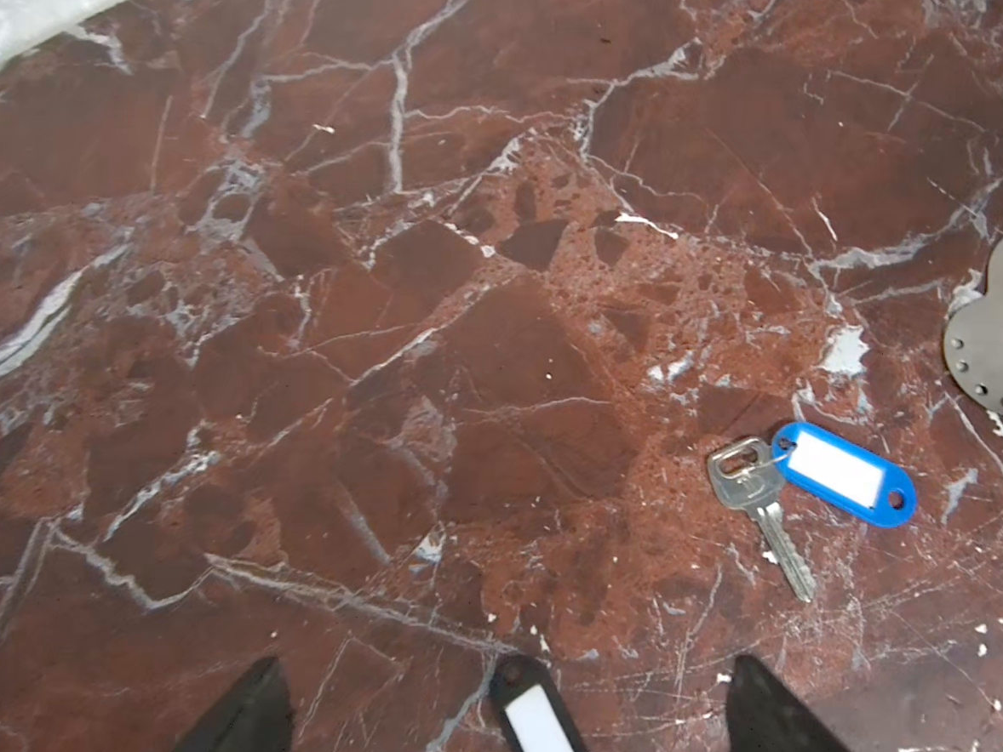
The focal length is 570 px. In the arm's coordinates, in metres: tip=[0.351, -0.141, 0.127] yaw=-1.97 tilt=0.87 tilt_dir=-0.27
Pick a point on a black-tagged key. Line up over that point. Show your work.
Black-tagged key: pixel (544, 741)
Going straight down, the gripper lands at: (550, 654)
Offset right in the image ~ -0.003 m
Offset up in the image ~ -0.024 m
Image right, in the arm's axes = (cos(yaw), sin(yaw)) = (cos(-1.97), sin(-1.97)) = (-0.389, -0.921)
Image up, in the arm's axes = (-sin(yaw), cos(yaw)) = (0.921, -0.389)
Move = offset right * image right + offset up * image up = -0.003 * (-0.389, -0.921) + (-0.024) * (0.921, -0.389) = (-0.021, 0.012) m
New position = tip + move = (0.351, -0.141) + (-0.021, 0.012) = (0.330, -0.129) m
Length of the move = sqrt((-0.021)**2 + 0.012**2) = 0.024 m
Lined up before moving (within 0.02 m)? 0.024 >= 0.02, so no
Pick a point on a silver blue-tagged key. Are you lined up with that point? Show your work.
Silver blue-tagged key: pixel (840, 475)
Going straight down, the gripper lands at: (550, 654)
Offset right in the image ~ 0.105 m
Offset up in the image ~ 0.054 m
Image right, in the arm's axes = (cos(yaw), sin(yaw)) = (cos(-1.97), sin(-1.97)) = (-0.389, -0.921)
Image up, in the arm's axes = (-sin(yaw), cos(yaw)) = (0.921, -0.389)
Move = offset right * image right + offset up * image up = 0.105 * (-0.389, -0.921) + 0.054 * (0.921, -0.389) = (0.009, -0.118) m
New position = tip + move = (0.351, -0.141) + (0.009, -0.118) = (0.360, -0.259) m
Length of the move = sqrt(0.009**2 + (-0.118)**2) = 0.118 m
Lined up (within 0.02 m)? 0.118 >= 0.02, so no
